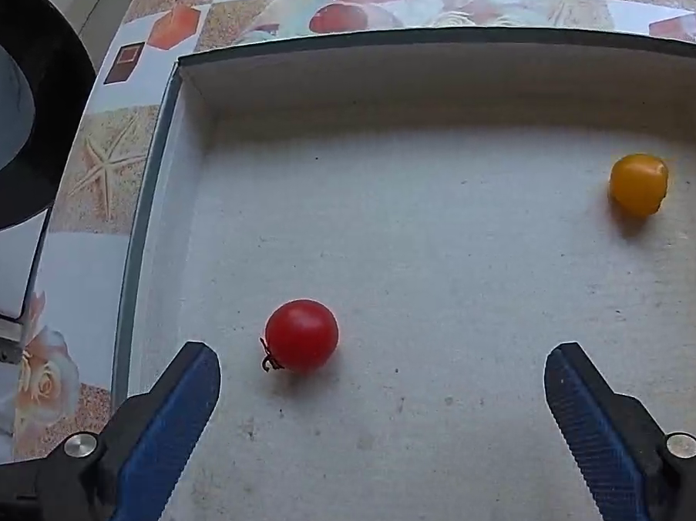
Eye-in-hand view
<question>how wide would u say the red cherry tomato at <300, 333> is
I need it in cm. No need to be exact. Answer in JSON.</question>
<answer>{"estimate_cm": 2}</answer>
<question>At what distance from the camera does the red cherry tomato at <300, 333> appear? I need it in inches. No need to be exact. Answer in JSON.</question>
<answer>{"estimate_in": 5}</answer>
